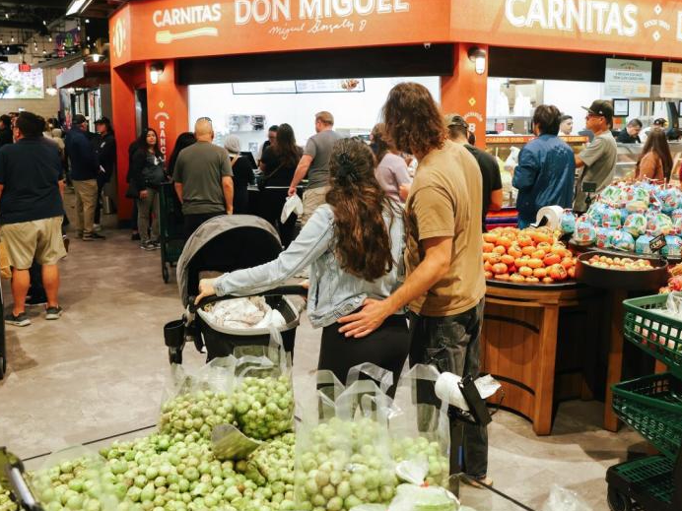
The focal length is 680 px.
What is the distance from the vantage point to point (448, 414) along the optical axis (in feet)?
6.24

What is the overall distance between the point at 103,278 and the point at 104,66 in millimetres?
9580

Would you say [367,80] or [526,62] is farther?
[367,80]

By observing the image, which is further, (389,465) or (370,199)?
(370,199)

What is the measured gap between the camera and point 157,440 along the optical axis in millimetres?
2044

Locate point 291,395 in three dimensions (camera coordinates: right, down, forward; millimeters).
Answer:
(-159, 449, 2201)

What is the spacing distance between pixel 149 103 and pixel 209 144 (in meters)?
3.71

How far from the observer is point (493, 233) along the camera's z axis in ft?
14.7

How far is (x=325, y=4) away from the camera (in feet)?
26.8

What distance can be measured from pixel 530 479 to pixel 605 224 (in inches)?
68.0

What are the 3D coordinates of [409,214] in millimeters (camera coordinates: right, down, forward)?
(269, -163, 2663)

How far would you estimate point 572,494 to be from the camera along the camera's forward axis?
5.14 ft

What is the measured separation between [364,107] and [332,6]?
103 inches

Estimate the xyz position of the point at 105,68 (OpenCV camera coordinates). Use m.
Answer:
(-5.52, -4.40, 15.90)

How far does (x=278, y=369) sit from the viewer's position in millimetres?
2254

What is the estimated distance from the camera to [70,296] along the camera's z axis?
7015 millimetres

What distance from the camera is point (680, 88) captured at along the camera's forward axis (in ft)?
31.7

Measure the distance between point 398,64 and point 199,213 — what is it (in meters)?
3.12

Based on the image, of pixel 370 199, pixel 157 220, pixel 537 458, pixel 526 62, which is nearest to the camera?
pixel 370 199

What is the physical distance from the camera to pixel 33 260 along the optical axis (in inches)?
235

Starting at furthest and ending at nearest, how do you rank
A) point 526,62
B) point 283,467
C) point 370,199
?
1. point 526,62
2. point 370,199
3. point 283,467

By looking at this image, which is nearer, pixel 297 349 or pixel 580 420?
pixel 580 420

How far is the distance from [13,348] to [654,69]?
8811 mm
